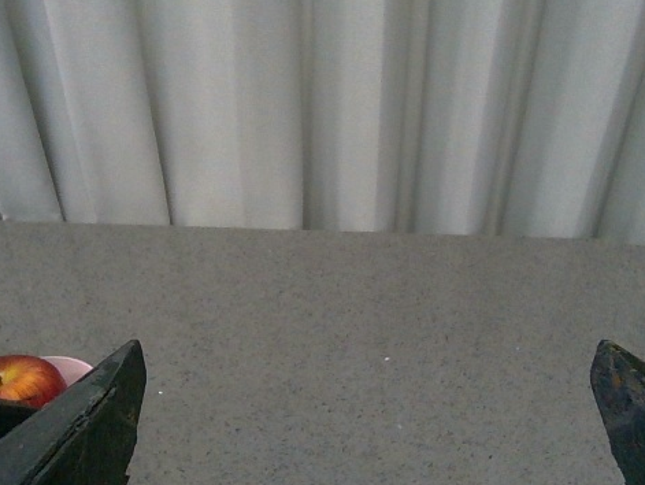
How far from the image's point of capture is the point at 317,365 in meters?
0.504

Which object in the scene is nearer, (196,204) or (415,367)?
(415,367)

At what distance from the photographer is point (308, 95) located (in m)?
0.650

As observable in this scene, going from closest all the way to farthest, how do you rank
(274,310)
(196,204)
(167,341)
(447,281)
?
(167,341)
(274,310)
(447,281)
(196,204)

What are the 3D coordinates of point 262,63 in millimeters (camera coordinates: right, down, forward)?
(-67, -198, 598)

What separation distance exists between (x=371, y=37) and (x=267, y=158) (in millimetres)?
185

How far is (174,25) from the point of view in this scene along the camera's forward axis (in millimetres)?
590

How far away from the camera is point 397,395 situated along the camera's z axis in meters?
0.474

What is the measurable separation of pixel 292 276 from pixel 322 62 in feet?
0.815

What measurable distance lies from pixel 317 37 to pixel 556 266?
0.385 meters

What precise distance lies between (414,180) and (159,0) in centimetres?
37.5

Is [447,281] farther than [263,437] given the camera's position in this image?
Yes

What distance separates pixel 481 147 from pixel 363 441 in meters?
0.390

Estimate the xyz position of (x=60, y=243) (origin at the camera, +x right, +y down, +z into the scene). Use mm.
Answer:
(-330, 1, 680)

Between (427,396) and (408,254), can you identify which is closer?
(427,396)

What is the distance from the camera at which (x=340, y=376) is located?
492 mm

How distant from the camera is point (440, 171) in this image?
69.8 cm

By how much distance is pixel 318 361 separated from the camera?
0.509 meters

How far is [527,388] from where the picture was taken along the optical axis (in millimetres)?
483

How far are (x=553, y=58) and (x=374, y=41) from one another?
0.701 ft

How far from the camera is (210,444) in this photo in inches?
16.92

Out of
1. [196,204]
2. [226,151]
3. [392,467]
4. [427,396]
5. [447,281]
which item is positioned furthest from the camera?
[196,204]

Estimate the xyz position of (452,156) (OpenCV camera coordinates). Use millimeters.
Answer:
(162, -107, 680)
